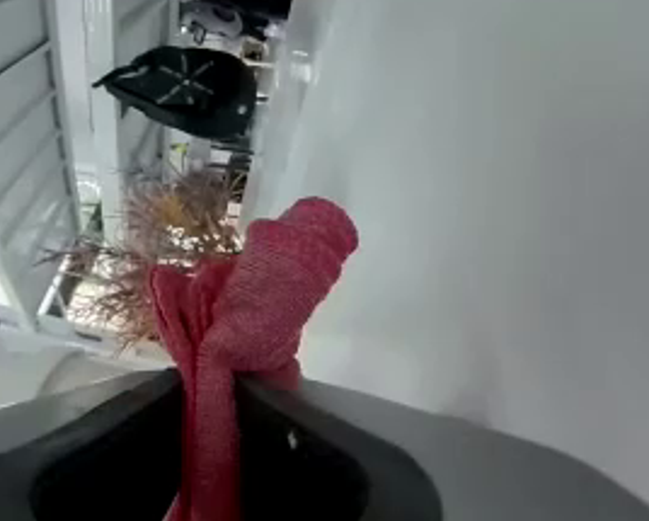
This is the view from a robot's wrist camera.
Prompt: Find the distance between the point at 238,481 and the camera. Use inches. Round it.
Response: 4 inches.

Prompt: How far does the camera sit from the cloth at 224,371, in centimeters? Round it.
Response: 10 centimeters.

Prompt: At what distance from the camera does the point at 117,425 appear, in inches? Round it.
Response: 3 inches.

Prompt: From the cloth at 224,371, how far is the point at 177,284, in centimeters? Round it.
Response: 3 centimeters.

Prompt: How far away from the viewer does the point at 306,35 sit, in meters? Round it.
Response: 0.68 meters.

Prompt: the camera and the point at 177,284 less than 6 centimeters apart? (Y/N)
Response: N.

